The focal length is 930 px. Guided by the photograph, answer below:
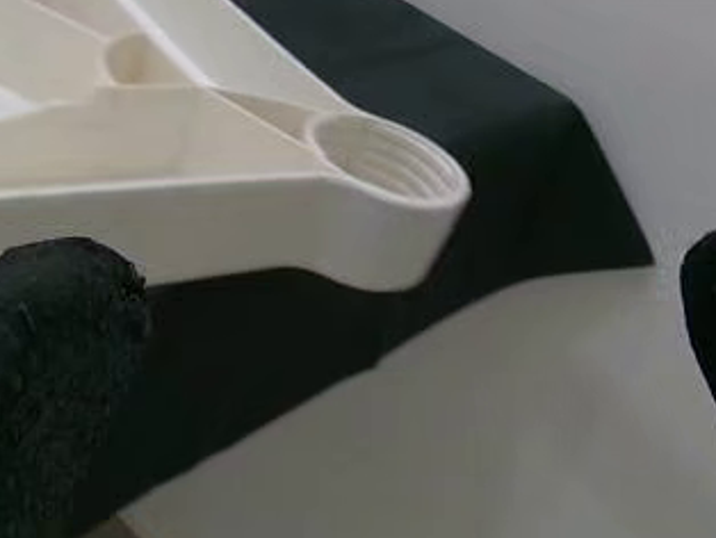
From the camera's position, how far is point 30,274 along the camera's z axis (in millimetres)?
83

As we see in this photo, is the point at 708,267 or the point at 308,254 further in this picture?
the point at 308,254

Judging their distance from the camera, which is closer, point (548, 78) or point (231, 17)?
point (231, 17)

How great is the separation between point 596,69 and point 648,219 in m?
0.089

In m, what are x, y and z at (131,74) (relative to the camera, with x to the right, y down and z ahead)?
(-0.082, -0.070, 0.323)

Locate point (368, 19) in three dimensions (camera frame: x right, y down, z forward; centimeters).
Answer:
(0.5, -14.2, 51.6)

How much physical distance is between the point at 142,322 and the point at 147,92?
172 millimetres

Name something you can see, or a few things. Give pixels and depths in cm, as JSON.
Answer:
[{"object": "empty corner socket", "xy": [384, 162], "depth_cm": 29.4}]

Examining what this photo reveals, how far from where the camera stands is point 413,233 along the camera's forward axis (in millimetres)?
281

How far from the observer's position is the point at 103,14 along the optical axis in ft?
1.175

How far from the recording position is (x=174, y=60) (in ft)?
1.086

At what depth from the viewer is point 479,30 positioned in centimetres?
54.6

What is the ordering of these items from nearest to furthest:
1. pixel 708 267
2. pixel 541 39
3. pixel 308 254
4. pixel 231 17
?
pixel 708 267 → pixel 308 254 → pixel 231 17 → pixel 541 39

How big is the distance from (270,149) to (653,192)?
30.3 cm

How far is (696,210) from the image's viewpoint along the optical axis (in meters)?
0.503

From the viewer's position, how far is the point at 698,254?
10.0 centimetres

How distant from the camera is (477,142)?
1.401ft

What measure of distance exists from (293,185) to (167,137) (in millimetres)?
47
